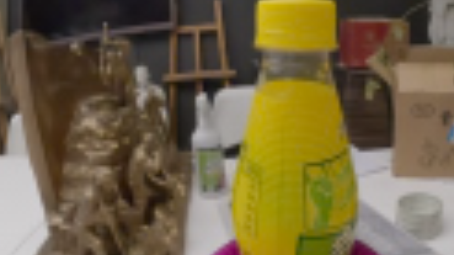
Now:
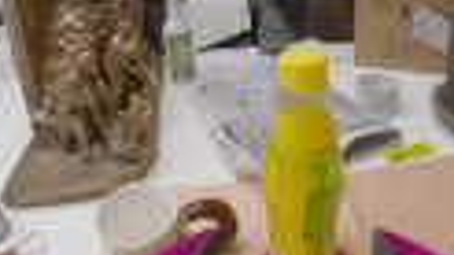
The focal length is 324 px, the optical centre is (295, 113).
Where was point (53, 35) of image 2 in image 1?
[73, 137]
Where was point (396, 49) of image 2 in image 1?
[437, 158]
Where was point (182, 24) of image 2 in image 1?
[212, 134]
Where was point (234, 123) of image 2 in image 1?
hidden
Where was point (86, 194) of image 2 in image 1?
out of view
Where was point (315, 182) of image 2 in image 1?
out of view
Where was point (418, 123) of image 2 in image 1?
out of view
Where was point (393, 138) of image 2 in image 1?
out of view
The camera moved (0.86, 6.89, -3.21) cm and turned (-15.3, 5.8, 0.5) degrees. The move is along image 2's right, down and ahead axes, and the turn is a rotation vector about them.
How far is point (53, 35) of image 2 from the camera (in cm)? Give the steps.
Same point in image 1: (73, 137)
Lens distortion: too large to triangulate
Depth by eye ~ 44.9 cm
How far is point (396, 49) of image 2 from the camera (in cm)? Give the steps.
Same point in image 1: (437, 158)
Lens distortion: too large to triangulate
Depth by eye ~ 79.3 cm
